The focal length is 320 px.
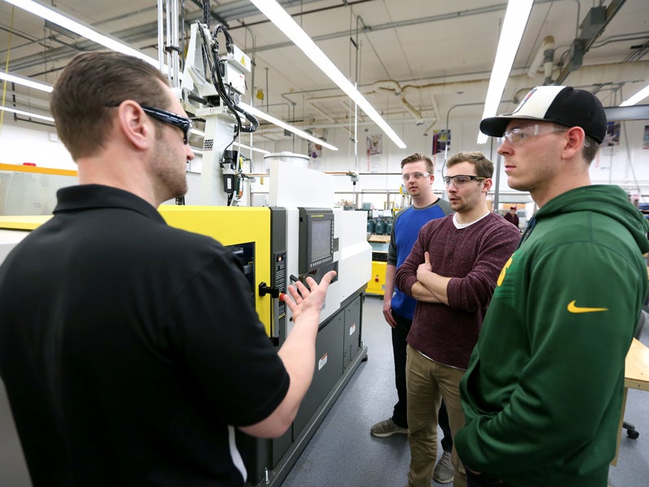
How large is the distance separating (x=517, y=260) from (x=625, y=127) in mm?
10034

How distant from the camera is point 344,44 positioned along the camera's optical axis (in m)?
5.26

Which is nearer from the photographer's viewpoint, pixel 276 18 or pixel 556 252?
pixel 556 252

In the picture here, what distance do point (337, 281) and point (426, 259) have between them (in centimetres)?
70

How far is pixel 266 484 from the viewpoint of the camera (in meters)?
1.63

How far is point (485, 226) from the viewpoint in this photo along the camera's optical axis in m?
1.44

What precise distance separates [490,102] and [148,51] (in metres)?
5.70

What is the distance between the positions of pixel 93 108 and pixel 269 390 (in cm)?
61

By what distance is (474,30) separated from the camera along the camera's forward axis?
4.73 meters

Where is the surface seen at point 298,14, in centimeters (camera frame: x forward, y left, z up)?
(438, 34, 316)

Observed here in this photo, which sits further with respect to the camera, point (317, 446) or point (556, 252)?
point (317, 446)

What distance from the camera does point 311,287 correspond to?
3.17 ft

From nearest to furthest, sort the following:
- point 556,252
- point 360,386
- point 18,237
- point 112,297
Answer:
point 112,297 → point 556,252 → point 18,237 → point 360,386

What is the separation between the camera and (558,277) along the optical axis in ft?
2.19

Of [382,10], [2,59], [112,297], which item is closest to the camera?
[112,297]

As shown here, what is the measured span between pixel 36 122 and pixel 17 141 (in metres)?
0.66

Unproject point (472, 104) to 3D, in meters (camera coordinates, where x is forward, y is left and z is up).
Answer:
(7.70, -3.72, 3.47)

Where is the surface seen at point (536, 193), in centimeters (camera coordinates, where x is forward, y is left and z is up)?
(90, -63, 15)

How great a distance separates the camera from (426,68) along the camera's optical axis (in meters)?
6.14

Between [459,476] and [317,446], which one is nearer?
[459,476]

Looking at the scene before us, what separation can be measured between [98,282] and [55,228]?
16 centimetres

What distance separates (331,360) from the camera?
7.59 feet

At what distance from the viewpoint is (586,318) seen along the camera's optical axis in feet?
2.04
